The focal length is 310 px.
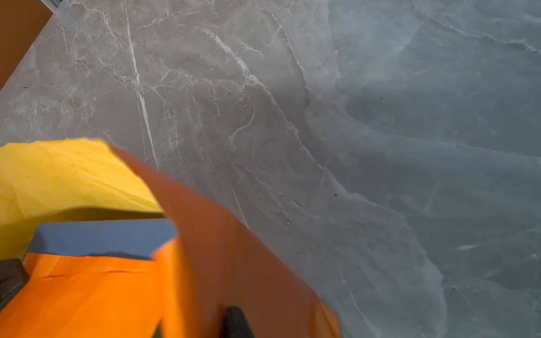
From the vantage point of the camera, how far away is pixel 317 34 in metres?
0.32

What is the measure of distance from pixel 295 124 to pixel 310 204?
0.233ft

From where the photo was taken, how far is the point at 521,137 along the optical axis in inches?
9.26

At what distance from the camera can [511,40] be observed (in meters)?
0.26

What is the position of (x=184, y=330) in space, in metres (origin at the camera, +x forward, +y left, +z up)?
(0.067, 0.019, -0.033)

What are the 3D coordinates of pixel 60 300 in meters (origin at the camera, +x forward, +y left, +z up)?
(0.126, 0.094, -0.056)

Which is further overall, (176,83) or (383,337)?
(176,83)

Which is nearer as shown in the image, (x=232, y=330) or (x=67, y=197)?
(x=232, y=330)

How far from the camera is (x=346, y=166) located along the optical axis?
25.7 centimetres

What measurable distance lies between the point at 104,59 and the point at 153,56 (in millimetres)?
107

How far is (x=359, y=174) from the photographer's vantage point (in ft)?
0.83

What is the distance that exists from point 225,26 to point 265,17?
0.173 feet

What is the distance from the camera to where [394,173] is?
0.25 m

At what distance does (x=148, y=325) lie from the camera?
0.11 m

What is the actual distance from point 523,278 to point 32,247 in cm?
26.6

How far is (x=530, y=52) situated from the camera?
0.841 feet

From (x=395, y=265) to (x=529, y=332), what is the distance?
0.200 feet

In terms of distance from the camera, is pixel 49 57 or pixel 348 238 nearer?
pixel 348 238

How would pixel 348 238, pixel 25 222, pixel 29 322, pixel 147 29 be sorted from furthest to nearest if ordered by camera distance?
pixel 147 29 > pixel 348 238 > pixel 25 222 > pixel 29 322

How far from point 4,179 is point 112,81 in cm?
30.6

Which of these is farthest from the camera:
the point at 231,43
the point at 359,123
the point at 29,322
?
the point at 231,43

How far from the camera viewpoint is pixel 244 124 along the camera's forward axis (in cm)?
30.1

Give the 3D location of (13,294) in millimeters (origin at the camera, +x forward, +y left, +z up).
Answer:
(132, 125, -58)
